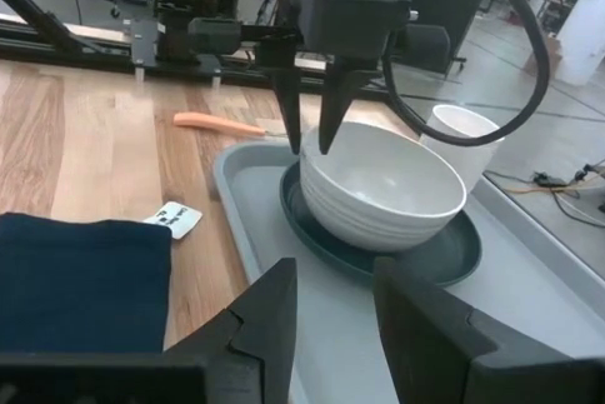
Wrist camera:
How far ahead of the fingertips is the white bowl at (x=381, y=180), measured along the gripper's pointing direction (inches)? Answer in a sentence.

Only counting the approach direction, the white bowl at (x=381, y=180) is forward of the fingertip plane by 11.7 in.

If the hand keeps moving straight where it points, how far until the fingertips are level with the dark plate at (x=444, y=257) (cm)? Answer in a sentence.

Counting only the direction the gripper points, the dark plate at (x=444, y=257) is ahead of the jaw tips by 24.4 cm.

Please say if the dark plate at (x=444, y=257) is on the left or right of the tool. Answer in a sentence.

The dark plate at (x=444, y=257) is positioned to the gripper's right.

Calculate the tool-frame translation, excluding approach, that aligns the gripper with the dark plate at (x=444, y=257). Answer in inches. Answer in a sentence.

To center the dark plate at (x=444, y=257) on the tool axis, the gripper moves 5.0 in right and 4.9 in down.

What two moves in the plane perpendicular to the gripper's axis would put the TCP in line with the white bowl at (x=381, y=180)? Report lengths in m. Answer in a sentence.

The sideways and vertical offset from the gripper's axis to the white bowl at (x=381, y=180) is 0.075 m right and 0.068 m down.

